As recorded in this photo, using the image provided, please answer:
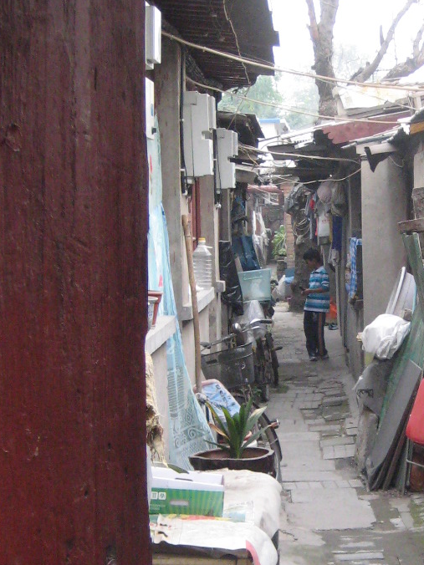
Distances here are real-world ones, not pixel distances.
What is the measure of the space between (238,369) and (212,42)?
161 inches

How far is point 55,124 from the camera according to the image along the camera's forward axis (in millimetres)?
1578

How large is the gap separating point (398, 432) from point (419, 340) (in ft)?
3.11

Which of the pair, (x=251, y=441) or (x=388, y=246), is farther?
(x=388, y=246)

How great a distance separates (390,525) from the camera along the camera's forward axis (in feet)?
30.4

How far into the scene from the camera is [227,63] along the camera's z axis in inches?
395

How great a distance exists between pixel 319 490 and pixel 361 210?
18.2 feet

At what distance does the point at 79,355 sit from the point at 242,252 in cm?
1745

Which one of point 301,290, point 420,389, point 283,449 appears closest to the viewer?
point 420,389

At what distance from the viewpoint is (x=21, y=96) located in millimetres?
1548

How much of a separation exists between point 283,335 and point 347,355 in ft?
23.6

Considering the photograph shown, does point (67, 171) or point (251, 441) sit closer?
point (67, 171)

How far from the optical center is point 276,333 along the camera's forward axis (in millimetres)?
26691

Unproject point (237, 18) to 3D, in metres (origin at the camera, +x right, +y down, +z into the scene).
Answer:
(0.19, -1.80, 8.04)

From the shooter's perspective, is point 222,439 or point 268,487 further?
point 222,439

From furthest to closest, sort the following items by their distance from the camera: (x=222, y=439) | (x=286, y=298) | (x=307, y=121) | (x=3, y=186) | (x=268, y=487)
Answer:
1. (x=307, y=121)
2. (x=286, y=298)
3. (x=222, y=439)
4. (x=268, y=487)
5. (x=3, y=186)

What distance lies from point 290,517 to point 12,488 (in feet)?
27.0

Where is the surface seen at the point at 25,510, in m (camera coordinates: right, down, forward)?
(-0.25, 0.31, 1.52)

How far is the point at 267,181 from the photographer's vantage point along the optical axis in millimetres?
25404

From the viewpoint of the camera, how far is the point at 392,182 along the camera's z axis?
14.0 m

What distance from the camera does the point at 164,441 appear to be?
6257 mm

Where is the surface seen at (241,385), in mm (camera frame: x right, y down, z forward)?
(304, 1079, 11810)

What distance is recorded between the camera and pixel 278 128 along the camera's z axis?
28.9 m
